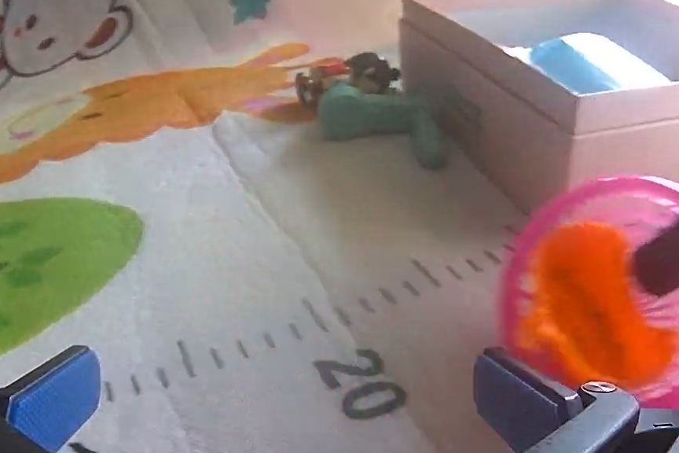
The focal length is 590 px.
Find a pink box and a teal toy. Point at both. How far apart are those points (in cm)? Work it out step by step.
Pink box: pixel (537, 138), depth: about 23.3 cm
Teal toy: pixel (350, 113), depth: about 33.1 cm
Difference in the image plane: about 7.4 cm
Depth difference = 33.1 - 23.3 = 9.8 cm
Total distance = sqrt(difference in the image plane^2 + depth difference^2) = sqrt(7.4^2 + 9.8^2) = 12.3 cm
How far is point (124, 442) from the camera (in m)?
0.17
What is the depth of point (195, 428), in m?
0.18
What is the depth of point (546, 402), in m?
0.10
